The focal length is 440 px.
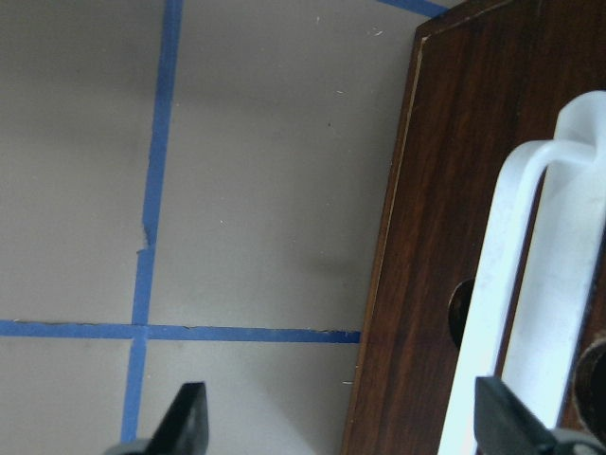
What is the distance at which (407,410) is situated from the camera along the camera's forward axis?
0.879 feet

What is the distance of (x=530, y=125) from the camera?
0.20 metres

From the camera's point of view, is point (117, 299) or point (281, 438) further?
point (281, 438)

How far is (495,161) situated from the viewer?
0.22 metres

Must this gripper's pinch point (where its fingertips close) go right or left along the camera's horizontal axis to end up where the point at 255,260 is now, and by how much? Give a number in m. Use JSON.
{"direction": "left", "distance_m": 0.048}

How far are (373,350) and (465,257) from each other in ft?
0.37

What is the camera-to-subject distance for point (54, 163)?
255 mm

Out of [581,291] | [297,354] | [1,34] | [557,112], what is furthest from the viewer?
[297,354]

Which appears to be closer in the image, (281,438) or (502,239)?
(502,239)

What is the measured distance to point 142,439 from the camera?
299 mm

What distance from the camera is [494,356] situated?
0.16m

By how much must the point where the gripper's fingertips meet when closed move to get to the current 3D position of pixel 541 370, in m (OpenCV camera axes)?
(0.080, -0.003, 0.011)

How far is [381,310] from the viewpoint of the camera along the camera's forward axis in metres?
0.31

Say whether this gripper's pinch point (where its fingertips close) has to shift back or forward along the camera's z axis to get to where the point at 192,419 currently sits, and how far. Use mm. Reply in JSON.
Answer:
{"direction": "back", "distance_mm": 33}

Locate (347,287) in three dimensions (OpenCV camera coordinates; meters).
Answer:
(0.030, 0.047, 0.328)

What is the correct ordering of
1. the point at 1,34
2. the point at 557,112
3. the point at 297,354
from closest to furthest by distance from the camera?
the point at 557,112
the point at 1,34
the point at 297,354

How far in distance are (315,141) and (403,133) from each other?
2.45 inches

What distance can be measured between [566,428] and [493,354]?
41 mm

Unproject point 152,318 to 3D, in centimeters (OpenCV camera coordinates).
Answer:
(-10.2, 6.1, 28.8)

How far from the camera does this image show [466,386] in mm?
168

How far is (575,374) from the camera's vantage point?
16.7cm

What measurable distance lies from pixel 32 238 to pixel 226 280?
119 mm

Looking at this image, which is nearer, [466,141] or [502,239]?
[502,239]

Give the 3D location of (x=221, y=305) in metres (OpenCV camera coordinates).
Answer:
(-0.060, 0.056, 0.301)

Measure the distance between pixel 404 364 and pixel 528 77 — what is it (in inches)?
6.97

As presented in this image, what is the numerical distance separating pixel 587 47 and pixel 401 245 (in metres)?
0.15

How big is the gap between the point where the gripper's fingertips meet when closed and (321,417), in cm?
20.2
